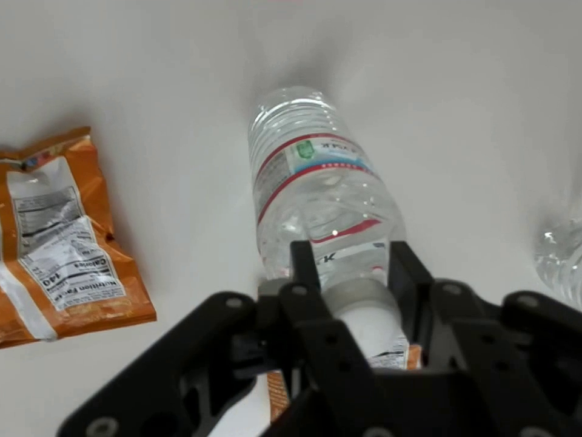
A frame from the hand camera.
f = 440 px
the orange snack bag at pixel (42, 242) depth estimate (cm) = 29.2
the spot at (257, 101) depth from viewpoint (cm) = 31.2
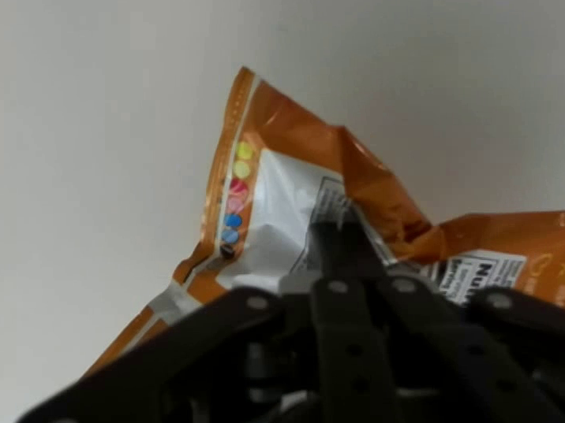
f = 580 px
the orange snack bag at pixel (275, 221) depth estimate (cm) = 16.9
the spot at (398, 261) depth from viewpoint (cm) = 15.9
